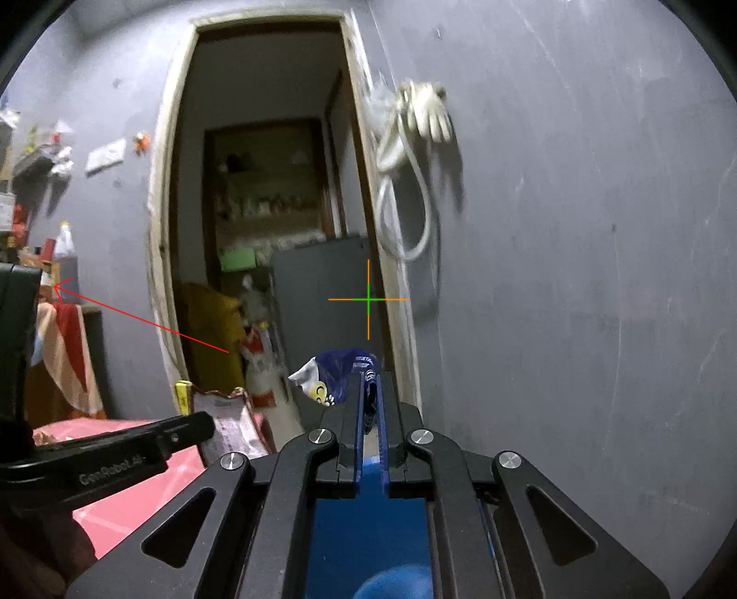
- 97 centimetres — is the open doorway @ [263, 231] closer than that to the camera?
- No.
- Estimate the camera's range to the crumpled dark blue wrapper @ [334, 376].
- 17.1 centimetres.
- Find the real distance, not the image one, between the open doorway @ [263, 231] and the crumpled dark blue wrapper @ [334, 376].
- 199.2 centimetres.
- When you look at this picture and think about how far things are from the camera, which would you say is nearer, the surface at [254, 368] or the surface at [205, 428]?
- The surface at [205, 428].
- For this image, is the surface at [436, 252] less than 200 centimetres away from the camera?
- Yes.
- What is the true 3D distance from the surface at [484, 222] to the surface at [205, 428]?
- 66.1 centimetres.
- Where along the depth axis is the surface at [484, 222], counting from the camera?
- 60.9 centimetres.
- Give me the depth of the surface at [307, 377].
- 18.2 centimetres.
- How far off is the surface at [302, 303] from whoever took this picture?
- 113.4 centimetres.
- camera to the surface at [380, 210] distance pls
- 69.5 centimetres.
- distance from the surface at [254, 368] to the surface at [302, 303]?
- 72.0 centimetres.
